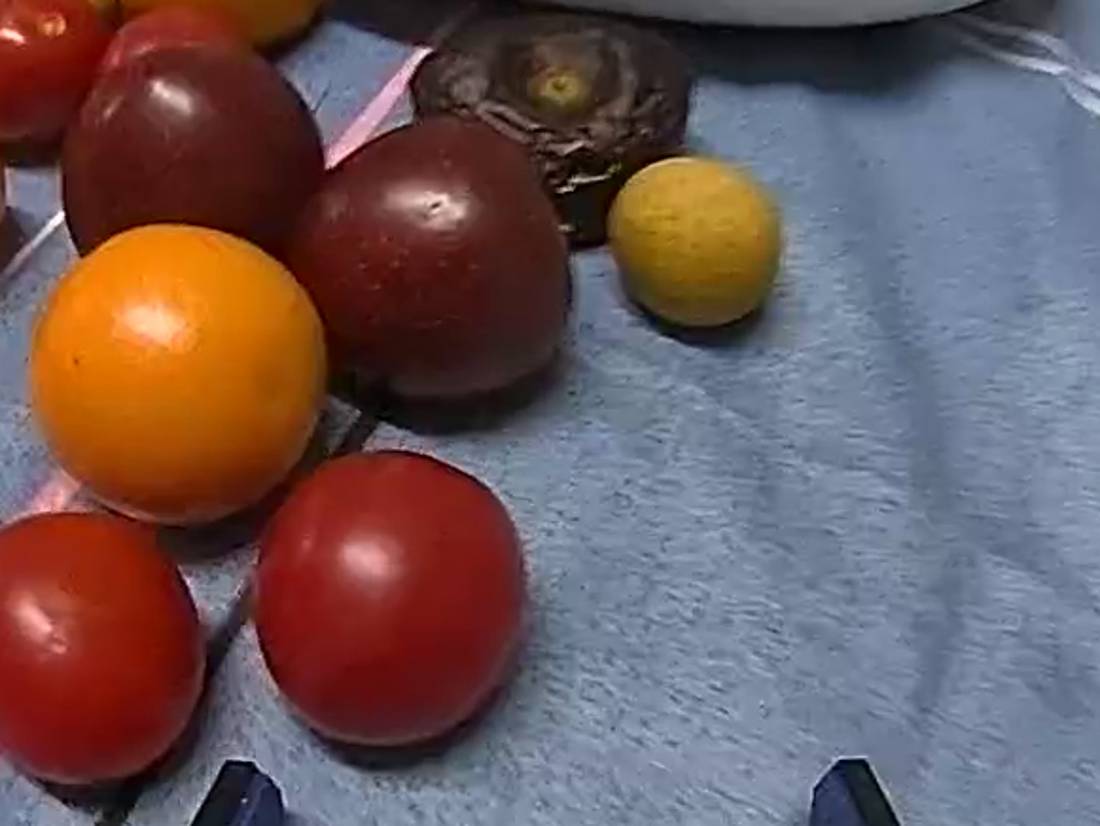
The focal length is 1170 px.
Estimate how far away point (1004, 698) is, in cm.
14.3
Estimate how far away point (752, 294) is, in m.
0.169
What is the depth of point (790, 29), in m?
0.232
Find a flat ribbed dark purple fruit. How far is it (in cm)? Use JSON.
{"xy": [553, 103], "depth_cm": 17.9}
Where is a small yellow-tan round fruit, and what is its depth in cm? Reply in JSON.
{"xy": [691, 241], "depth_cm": 16.4}
